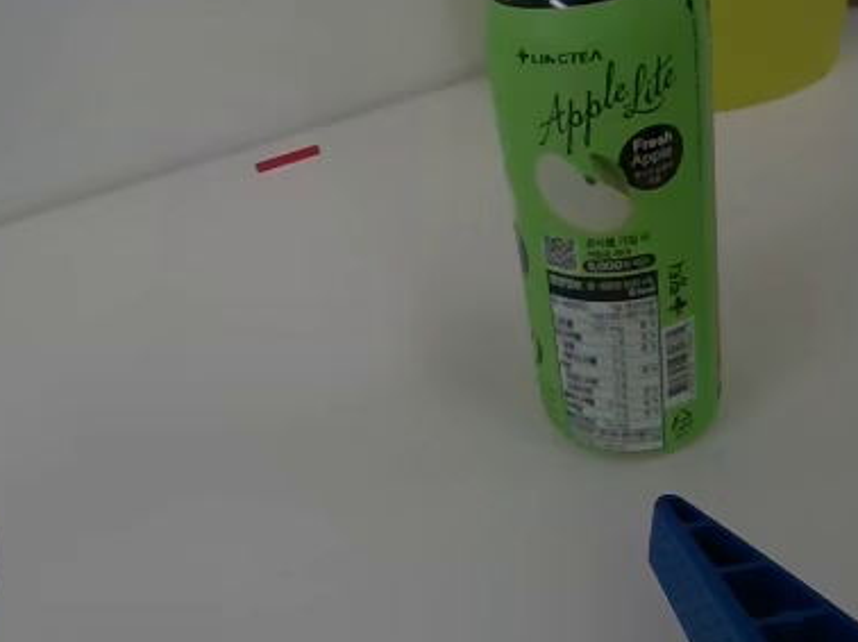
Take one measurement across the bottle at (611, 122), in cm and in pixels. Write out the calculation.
Real span ≈ 5.9 cm
Edges: (500, 131), (710, 115)
Span in pixels = √((710 − 500)² + (131 − 115)²) = 211 px
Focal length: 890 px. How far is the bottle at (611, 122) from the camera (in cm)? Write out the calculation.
Distance = focal length × real span / span in pixels = 890 × 5.9 / 211 = 24.9 cm
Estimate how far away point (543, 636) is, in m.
0.261
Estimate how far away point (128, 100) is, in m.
0.639
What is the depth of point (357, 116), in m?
0.667
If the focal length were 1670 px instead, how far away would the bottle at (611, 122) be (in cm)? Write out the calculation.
Distance = focal length × real span / span in pixels = 1670 × 5.9 / 211 = 46.7 cm
